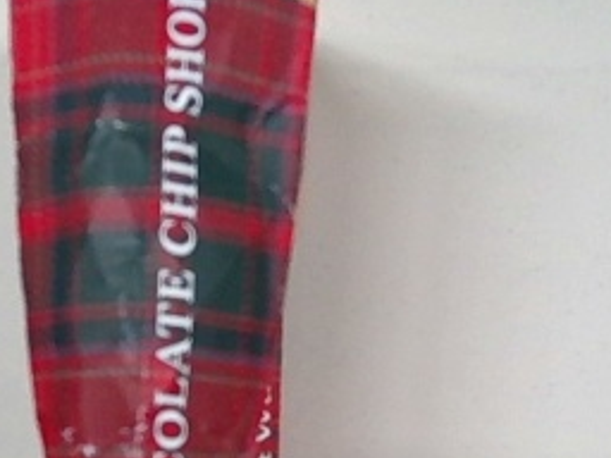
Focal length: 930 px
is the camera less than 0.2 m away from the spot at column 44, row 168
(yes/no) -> yes
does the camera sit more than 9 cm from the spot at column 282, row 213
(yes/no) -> yes
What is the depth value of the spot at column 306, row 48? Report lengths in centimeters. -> about 12.4 cm
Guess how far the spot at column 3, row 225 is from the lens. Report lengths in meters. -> about 0.190 m
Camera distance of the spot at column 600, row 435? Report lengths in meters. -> about 0.197 m
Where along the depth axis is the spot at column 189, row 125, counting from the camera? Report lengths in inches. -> about 4.5 in
